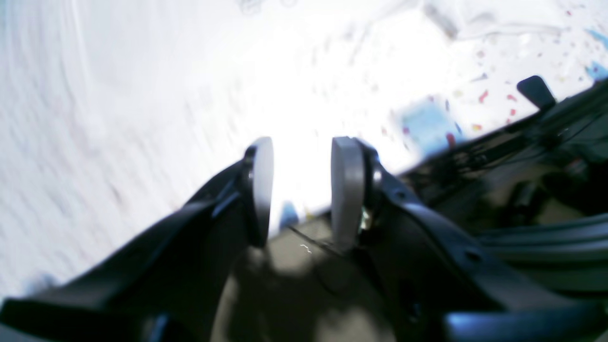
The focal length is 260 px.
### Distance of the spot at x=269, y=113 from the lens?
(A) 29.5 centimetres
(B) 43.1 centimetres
A

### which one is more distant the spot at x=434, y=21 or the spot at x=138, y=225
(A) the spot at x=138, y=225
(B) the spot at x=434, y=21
B

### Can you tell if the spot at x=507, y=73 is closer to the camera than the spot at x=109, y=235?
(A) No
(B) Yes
A

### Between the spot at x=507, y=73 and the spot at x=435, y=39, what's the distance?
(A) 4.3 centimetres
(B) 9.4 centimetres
B

